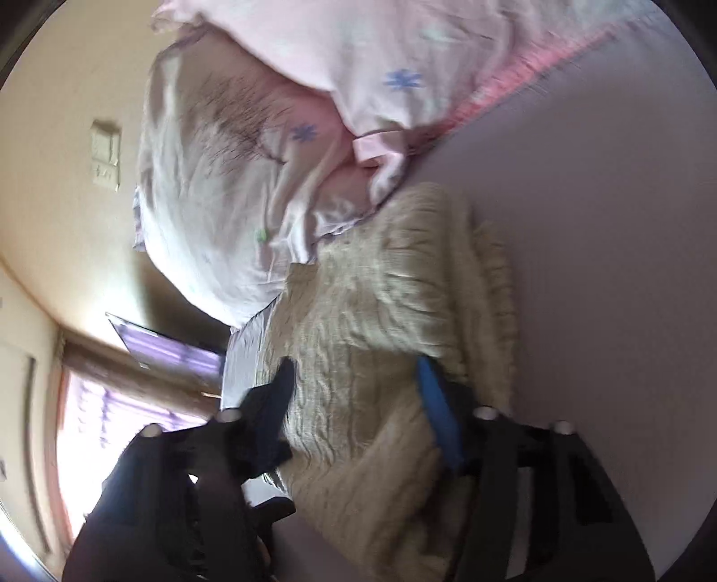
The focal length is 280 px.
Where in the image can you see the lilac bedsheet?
(604, 250)

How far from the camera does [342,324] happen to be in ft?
0.544

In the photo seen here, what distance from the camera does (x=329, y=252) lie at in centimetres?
25.6

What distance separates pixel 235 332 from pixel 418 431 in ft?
2.270

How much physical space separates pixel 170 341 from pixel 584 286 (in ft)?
3.854

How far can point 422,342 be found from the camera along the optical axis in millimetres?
114

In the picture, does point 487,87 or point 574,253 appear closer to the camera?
point 574,253

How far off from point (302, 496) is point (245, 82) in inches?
14.28

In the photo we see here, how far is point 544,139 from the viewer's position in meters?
0.137

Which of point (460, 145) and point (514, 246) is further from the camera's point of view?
point (460, 145)

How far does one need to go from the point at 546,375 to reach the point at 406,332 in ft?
0.242

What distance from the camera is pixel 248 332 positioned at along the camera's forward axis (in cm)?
57.5

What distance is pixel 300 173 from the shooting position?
11.00 inches

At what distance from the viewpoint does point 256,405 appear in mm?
84

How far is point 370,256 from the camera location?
157 millimetres

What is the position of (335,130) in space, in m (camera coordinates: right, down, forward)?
(-0.022, -0.174, 0.261)

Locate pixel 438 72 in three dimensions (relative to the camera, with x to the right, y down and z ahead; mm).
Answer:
(63, -170, 157)

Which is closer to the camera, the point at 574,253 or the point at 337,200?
the point at 574,253
